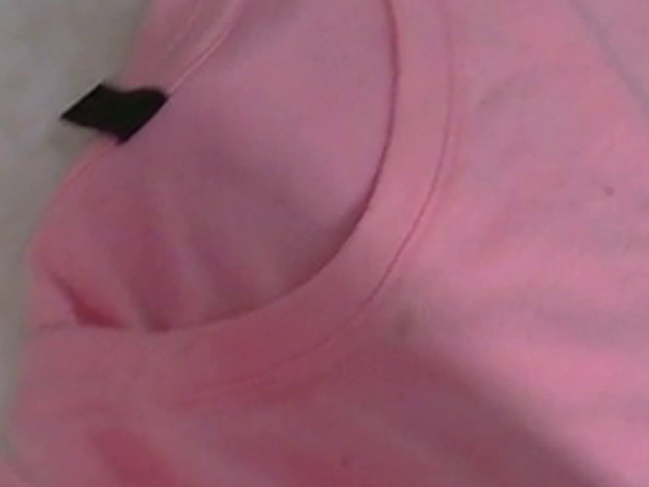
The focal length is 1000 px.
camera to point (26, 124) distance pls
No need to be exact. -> 0.25 m
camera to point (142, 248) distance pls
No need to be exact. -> 0.25 m
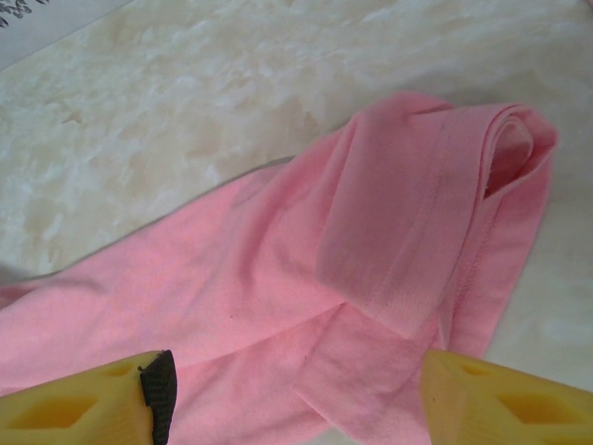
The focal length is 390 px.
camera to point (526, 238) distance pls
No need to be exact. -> 0.18 m
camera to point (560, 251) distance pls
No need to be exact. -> 0.17 m
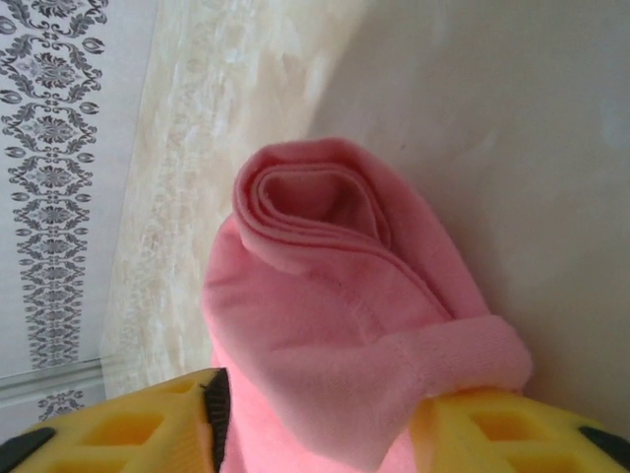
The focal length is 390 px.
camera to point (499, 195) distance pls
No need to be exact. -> 0.09 m
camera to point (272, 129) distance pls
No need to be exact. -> 0.17 m
